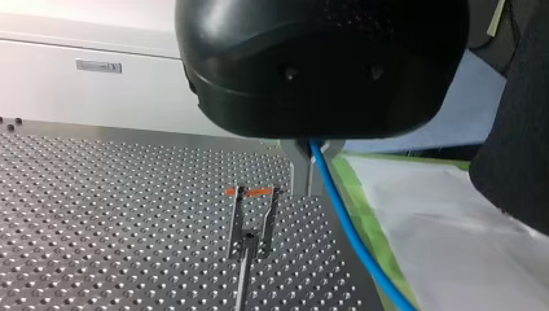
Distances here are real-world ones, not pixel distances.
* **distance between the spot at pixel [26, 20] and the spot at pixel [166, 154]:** 81 cm
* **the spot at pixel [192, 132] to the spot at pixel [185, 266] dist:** 84 cm
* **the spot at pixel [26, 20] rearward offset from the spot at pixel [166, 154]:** 46 cm
